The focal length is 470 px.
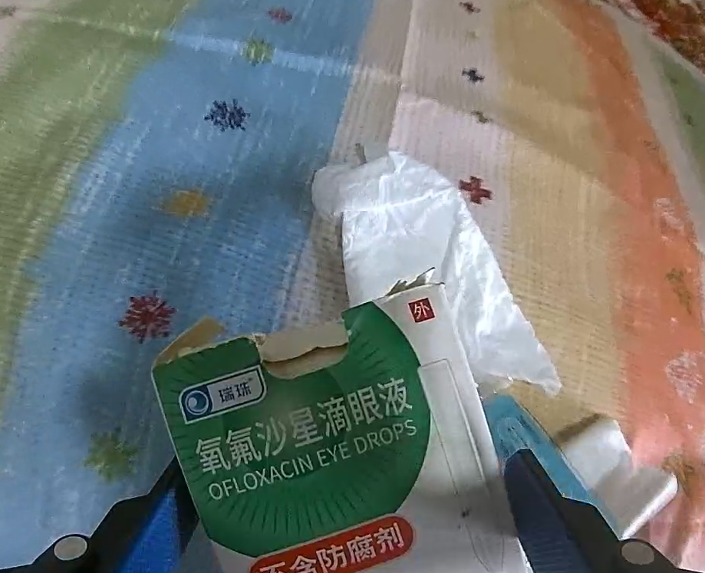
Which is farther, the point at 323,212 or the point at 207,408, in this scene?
the point at 323,212

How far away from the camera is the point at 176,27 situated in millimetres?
255

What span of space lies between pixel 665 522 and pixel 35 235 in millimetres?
387

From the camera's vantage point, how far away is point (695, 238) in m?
0.340

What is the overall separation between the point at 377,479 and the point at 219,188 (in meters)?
0.167

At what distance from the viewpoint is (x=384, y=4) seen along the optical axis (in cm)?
32.4

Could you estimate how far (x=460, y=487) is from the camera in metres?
0.098

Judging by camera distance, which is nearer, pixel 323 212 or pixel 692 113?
pixel 323 212

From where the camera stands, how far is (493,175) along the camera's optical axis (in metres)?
0.272

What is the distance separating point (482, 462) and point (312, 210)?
0.159 meters

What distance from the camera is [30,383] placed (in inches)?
6.21

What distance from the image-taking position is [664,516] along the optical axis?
224 millimetres

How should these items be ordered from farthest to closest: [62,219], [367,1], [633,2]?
[633,2] > [367,1] > [62,219]

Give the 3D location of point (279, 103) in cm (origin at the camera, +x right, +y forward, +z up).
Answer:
(-4.1, 25.0, 10.3)

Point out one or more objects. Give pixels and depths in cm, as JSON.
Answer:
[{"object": "box", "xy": [347, 506], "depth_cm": 9.2}]

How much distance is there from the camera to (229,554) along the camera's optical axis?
87 mm

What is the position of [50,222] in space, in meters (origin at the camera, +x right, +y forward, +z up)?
(-0.139, 0.185, 0.033)

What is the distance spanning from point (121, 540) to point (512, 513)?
0.284 ft
